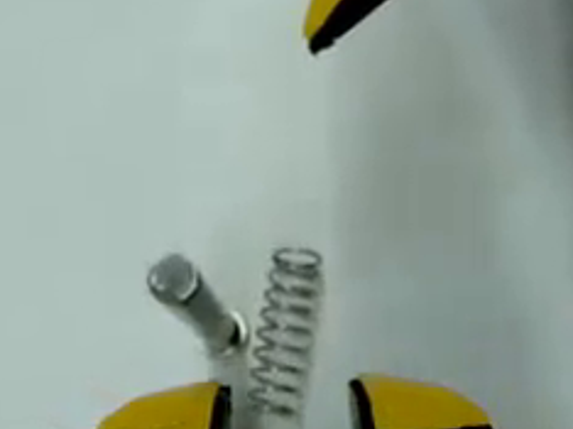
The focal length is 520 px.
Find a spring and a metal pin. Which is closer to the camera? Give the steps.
Spring: at (292, 305), depth ≈ 15.7 cm
Metal pin: at (177, 285), depth ≈ 10.5 cm
Compare the depths: 10.5 < 15.7
Closer: metal pin
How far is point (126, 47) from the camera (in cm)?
22.8
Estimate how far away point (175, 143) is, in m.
0.196
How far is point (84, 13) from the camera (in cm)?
24.5
